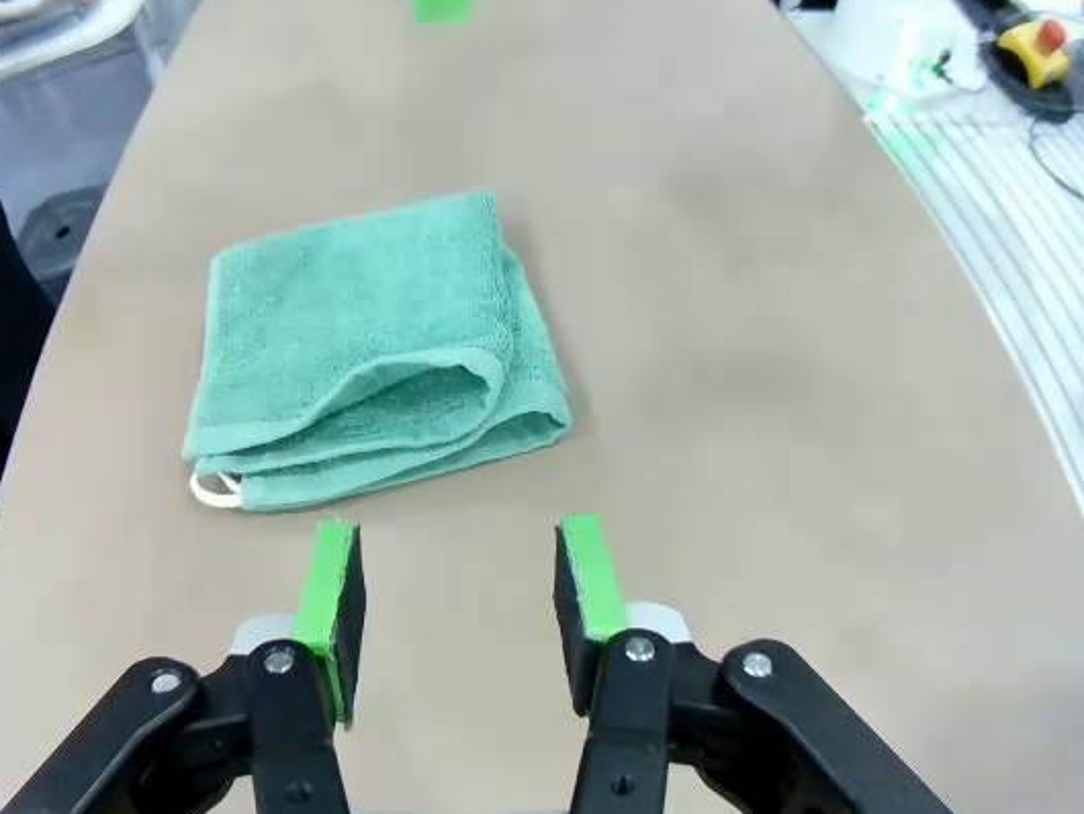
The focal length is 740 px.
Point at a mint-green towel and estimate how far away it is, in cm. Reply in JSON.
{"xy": [383, 405], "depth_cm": 36.1}
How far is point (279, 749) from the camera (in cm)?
8.0
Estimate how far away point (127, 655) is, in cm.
31.2
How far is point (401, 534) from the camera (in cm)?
33.7
